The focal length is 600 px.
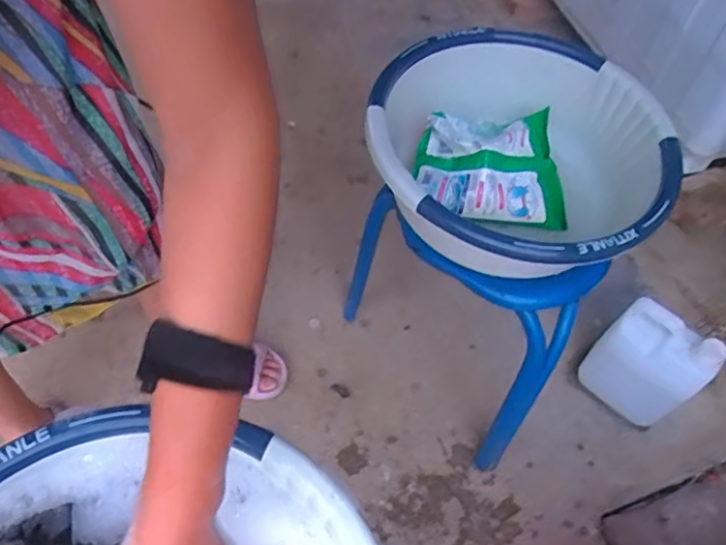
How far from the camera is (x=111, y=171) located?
654 mm

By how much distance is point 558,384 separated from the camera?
1.09m

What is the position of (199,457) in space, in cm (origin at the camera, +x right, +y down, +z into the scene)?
(-8.9, 10.1, 32.6)

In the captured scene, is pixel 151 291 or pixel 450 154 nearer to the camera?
pixel 450 154

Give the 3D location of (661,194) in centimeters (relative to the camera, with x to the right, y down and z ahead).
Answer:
(33.6, -8.8, 67.1)

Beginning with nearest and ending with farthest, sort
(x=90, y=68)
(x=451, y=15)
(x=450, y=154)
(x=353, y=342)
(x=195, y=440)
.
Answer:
(x=195, y=440)
(x=90, y=68)
(x=450, y=154)
(x=353, y=342)
(x=451, y=15)

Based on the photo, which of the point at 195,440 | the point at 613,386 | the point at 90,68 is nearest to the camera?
the point at 195,440

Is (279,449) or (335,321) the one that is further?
(335,321)

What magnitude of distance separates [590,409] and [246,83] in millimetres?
960

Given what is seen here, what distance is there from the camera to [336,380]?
1.07 meters

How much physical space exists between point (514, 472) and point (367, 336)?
351mm

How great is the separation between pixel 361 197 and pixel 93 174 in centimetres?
74.9

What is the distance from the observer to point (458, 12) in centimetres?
172.0

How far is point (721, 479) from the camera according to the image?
1017 millimetres

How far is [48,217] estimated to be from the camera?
65.7 cm

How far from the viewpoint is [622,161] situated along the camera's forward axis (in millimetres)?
733

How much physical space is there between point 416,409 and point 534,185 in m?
0.50

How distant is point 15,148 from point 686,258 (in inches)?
47.47

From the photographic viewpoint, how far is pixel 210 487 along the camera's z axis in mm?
335

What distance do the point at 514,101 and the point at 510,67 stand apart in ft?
0.15

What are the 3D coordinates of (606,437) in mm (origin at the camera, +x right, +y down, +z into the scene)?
(423, 286, 1038)

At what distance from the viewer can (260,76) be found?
1.007ft

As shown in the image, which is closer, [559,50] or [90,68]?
[90,68]
